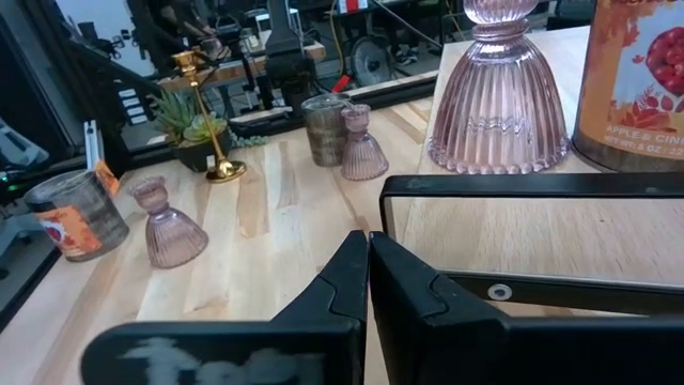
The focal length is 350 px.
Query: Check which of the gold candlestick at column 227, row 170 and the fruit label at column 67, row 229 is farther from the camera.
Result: The gold candlestick
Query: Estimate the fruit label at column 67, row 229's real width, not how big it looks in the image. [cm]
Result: About 6.5cm
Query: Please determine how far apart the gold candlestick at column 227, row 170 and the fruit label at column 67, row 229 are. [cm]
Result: About 22.4cm
